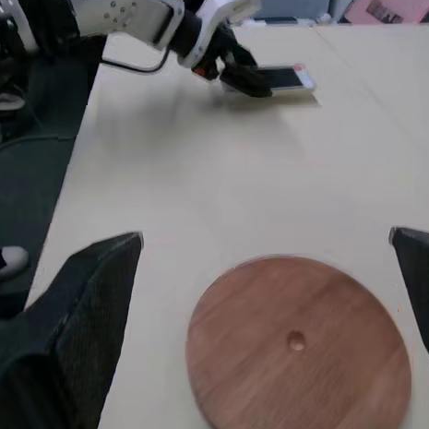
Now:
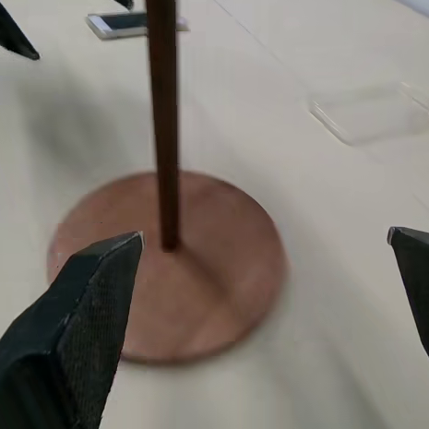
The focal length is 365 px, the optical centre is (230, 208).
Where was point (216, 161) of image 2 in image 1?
[338, 247]
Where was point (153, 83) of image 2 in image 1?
moved
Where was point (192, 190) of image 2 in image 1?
[318, 282]
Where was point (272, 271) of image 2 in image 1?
[396, 388]
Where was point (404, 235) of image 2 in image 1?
on the gripper
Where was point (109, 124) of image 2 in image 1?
[238, 196]
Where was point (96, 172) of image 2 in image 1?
[226, 248]
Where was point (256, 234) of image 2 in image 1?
[379, 341]
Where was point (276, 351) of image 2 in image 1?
out of view
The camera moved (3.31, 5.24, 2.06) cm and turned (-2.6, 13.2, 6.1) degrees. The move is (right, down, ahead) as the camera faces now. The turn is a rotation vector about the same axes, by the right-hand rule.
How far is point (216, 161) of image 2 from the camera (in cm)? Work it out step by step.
Match in image 1: (338, 247)
Lens distortion: small
With the camera's turn undone = (338, 247) rotated by (2.6, -13.2, -6.1) degrees = (253, 222)
Shift in y = 222 - 161 = 61 px
Pixels from centre = 222 - 208 = 14 px
Depth = (focal length · move down - pixels from centre · move ahead) / shift = (365 · 5.24 - 14 · 2.06) / 61 = (1912.6 - 28.84) / 61 = 1883.76 / 61 = 30.9 cm
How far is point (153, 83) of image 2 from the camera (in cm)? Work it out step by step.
Match in image 1: it moved, so can't triangulate
Estimated depth ≈ 14.5 cm
